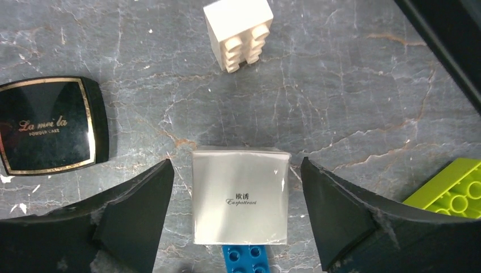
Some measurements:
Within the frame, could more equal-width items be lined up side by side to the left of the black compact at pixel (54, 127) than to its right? no
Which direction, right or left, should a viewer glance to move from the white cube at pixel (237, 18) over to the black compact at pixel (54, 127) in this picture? left
